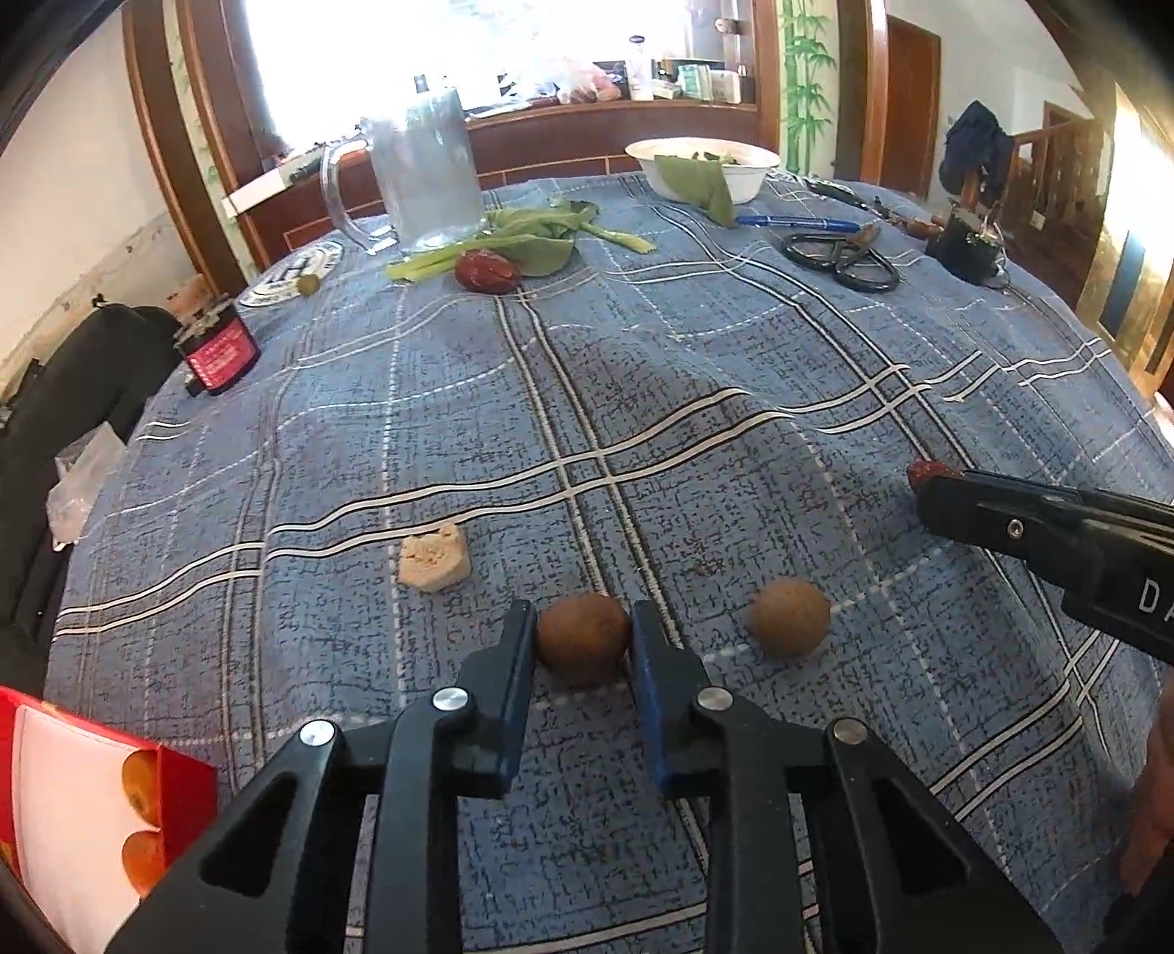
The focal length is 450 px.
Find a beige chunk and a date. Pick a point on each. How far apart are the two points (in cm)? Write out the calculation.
Beige chunk: pixel (432, 561), depth ≈ 13.6 cm
Date: pixel (919, 469), depth ≈ 11.6 cm
Difference across the image ≈ 15.8 cm
Depth difference = 13.6 - 11.6 = 2.0 cm
Straight-line distance = √(difference across the image² + depth difference²) = √(15.8² + 2.0²) = 15.9 cm
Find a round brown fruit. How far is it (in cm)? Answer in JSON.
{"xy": [584, 646], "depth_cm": 10.5}
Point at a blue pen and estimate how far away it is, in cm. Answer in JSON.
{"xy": [796, 221], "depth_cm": 30.8}
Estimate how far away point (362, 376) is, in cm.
22.5
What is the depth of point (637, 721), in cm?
11.1
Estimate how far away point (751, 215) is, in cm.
31.7
